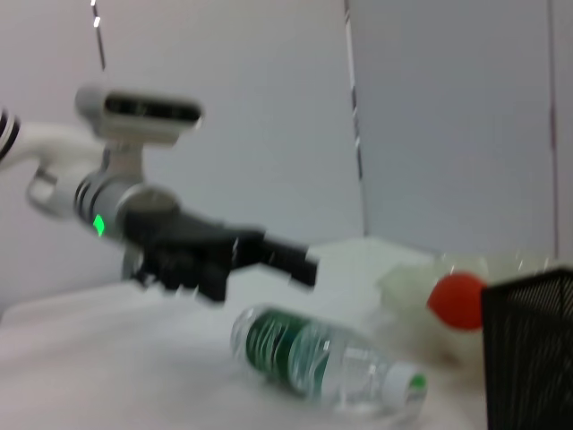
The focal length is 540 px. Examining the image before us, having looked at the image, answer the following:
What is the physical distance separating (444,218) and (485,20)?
0.277 meters

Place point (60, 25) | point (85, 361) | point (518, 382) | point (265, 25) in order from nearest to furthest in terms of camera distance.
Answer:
point (518, 382)
point (85, 361)
point (60, 25)
point (265, 25)

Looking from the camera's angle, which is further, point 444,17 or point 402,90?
point 402,90

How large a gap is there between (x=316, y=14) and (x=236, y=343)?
648 millimetres

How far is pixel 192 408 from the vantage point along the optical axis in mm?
442

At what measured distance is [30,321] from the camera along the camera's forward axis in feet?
2.316

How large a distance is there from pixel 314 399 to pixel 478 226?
0.404 m

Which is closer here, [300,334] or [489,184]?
[300,334]

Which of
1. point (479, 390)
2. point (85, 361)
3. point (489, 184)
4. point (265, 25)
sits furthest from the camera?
point (265, 25)

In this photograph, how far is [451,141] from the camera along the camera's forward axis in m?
0.757

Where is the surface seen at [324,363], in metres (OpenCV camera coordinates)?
(0.024, 0.109, 0.405)

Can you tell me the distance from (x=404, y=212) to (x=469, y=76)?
0.852ft

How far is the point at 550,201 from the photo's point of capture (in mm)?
624

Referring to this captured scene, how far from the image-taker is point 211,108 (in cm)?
88.5

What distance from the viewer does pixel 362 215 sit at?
1.008 metres

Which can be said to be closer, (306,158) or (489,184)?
(489,184)

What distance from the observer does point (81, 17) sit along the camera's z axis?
80.1 cm

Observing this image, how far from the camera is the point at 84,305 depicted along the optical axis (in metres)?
0.751

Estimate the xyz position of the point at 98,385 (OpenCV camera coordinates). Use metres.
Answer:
(-0.178, 0.155, 0.501)

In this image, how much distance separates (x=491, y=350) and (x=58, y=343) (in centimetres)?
48.4

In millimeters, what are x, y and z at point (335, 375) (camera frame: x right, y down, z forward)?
(32, 117, 400)

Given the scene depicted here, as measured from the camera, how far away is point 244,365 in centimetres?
51.0

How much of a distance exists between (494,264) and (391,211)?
13.35 inches
